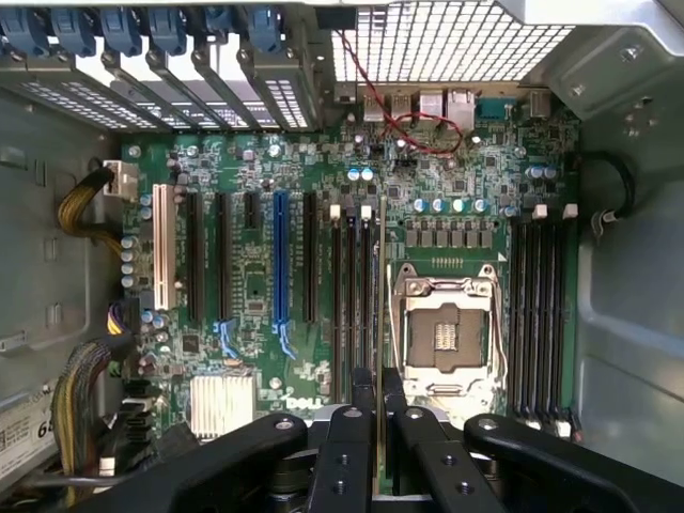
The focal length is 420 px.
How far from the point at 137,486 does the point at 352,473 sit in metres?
0.040

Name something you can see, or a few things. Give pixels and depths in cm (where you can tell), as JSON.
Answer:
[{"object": "ram", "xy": [383, 278]}, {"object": "motherboard", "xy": [257, 289], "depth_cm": 30.0}, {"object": "empty processor socket", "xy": [444, 331], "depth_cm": 29.5}]

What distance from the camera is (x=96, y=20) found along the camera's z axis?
0.582 feet

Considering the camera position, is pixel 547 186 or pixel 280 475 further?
pixel 547 186

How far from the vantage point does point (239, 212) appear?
0.975 feet

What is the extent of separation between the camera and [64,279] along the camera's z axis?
0.252m

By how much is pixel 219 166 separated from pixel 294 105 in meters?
0.089

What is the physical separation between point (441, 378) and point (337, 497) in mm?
237

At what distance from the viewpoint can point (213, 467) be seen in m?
0.083

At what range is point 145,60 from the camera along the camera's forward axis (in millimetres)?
186

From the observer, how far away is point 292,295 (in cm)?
29.9

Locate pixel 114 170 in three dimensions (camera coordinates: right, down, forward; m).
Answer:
(-0.148, -0.059, 0.272)

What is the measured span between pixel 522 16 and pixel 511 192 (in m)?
0.154

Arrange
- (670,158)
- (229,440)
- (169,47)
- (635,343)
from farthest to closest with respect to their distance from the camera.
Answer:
(635,343) > (670,158) > (169,47) > (229,440)

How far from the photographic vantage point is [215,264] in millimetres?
297

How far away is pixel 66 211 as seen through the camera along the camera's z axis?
23.0 centimetres

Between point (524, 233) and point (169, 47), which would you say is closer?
point (169, 47)

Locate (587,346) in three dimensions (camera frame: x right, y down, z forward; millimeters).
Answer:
(166, 58, 281)
